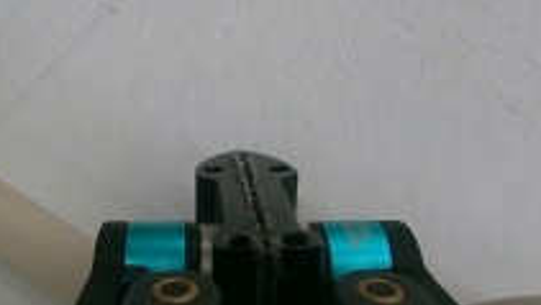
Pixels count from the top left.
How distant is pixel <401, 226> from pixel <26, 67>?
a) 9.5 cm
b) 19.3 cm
a

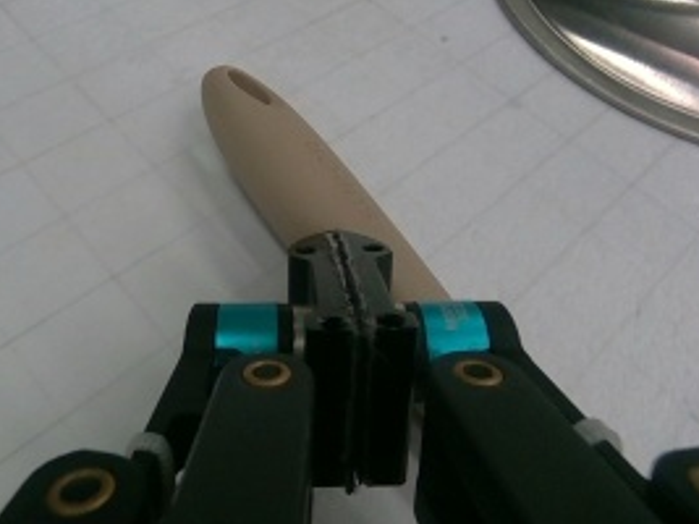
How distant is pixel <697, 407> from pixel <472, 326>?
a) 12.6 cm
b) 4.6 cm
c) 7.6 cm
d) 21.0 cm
c

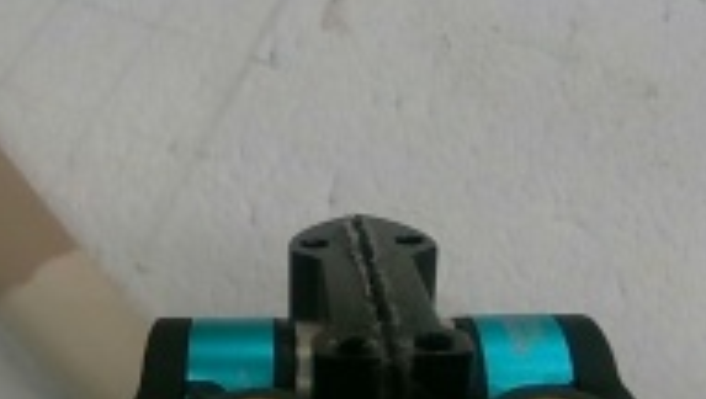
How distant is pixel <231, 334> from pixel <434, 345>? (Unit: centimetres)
1.9 cm.

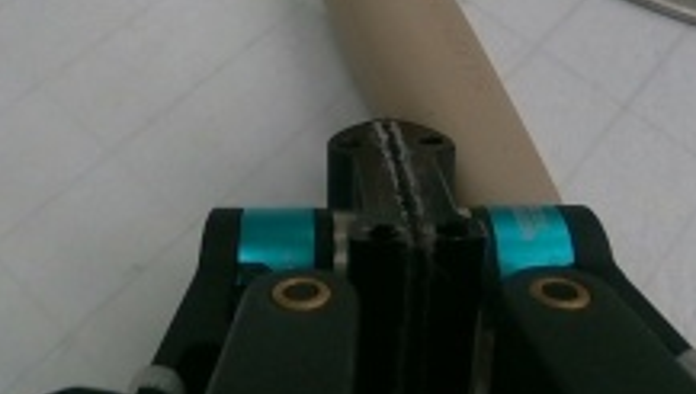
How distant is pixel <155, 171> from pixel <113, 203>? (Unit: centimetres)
0.8 cm.

